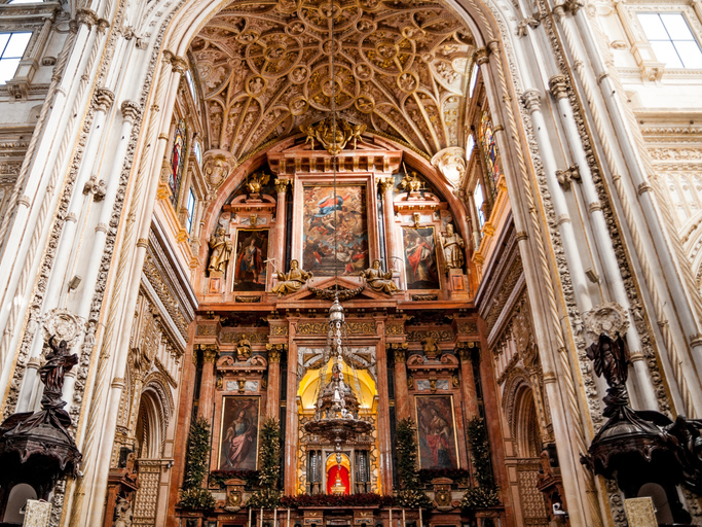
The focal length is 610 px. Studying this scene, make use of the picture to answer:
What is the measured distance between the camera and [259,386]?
1768 cm

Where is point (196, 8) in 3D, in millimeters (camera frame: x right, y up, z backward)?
(-3640, 6003, -14327)

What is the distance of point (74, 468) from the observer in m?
8.39

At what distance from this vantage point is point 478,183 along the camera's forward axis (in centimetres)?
1880

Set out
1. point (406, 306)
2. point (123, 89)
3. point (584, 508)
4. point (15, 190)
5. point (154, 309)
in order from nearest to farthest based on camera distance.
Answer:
point (584, 508) → point (15, 190) → point (123, 89) → point (154, 309) → point (406, 306)

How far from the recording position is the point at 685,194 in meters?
11.6

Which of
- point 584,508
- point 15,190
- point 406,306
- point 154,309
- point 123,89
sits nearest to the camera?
point 584,508

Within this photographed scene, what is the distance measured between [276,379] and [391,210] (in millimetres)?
6819

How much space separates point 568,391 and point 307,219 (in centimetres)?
1280

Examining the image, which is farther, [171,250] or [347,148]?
[347,148]

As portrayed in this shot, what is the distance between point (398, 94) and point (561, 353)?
526 inches

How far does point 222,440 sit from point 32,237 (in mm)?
9015

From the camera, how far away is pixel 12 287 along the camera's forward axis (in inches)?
366

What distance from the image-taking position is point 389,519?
15.3 metres

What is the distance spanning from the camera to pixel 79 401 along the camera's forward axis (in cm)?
903

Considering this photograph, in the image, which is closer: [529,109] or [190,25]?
[529,109]

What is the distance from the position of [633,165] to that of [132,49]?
10.1 metres

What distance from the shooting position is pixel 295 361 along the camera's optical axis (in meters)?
17.6

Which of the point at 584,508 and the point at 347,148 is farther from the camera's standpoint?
the point at 347,148

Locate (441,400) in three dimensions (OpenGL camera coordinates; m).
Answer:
(2.59, -3.94, -17.60)

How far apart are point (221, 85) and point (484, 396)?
12375 millimetres

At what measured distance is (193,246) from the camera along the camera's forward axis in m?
18.6

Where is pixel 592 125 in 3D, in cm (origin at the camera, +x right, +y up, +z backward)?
(432, 247, -1102)
